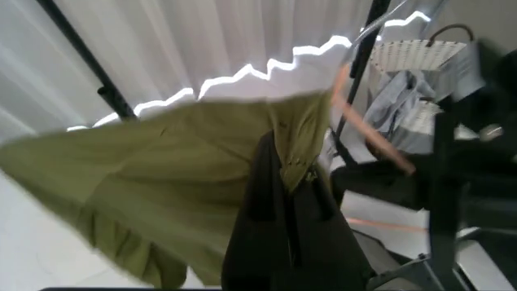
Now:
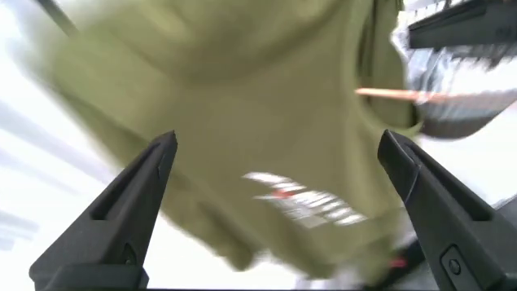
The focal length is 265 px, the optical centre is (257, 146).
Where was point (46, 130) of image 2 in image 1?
out of view
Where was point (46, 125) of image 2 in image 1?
out of view
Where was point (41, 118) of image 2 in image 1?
out of view
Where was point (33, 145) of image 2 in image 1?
out of view
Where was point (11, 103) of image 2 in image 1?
out of view
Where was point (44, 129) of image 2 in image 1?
out of view
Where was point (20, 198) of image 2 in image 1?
out of view
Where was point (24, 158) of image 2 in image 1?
out of view
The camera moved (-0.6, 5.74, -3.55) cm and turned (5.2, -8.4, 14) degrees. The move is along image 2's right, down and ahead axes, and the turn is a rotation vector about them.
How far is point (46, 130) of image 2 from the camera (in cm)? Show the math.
Match in image 1: out of view, so can't triangulate
Estimated depth ~ 116.1 cm
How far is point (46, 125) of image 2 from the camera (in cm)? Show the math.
Match in image 1: out of view, so can't triangulate
Estimated depth ~ 115.0 cm
